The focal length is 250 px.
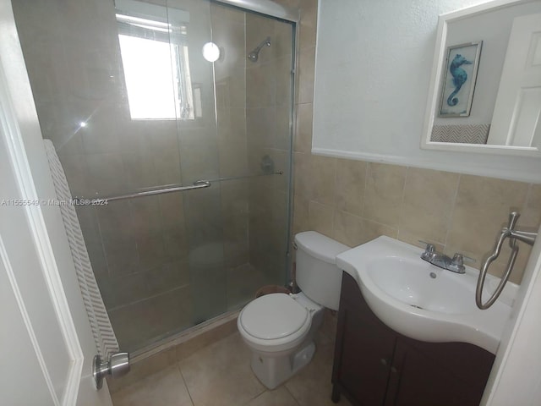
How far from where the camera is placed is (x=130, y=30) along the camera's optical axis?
1.55 metres

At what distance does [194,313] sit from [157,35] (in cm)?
183

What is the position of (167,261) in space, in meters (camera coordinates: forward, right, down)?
(2.07, -0.83, 0.48)

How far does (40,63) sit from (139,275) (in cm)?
147

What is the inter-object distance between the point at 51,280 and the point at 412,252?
49.7 inches

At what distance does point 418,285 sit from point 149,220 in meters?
1.79

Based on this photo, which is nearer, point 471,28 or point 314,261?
point 471,28

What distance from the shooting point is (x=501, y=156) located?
89 centimetres

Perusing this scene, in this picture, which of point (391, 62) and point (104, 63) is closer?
point (391, 62)

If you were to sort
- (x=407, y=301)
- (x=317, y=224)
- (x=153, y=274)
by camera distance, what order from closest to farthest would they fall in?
1. (x=407, y=301)
2. (x=317, y=224)
3. (x=153, y=274)

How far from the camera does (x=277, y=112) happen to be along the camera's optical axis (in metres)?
1.83

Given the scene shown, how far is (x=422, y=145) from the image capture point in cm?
109

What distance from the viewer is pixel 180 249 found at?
2082mm

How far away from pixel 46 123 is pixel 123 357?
1.54 metres

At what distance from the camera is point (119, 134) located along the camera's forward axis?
1.71 m

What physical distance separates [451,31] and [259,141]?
4.33 ft

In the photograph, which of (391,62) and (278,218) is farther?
(278,218)

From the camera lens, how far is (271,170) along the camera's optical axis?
197cm

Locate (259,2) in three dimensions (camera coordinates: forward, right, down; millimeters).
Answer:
(1498, -67, -1181)

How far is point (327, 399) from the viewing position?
1397 mm

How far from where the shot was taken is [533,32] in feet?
2.58

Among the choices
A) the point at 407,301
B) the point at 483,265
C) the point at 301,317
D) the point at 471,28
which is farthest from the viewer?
the point at 301,317

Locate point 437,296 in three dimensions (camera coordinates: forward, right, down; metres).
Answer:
(1.04, 0.68, 0.38)
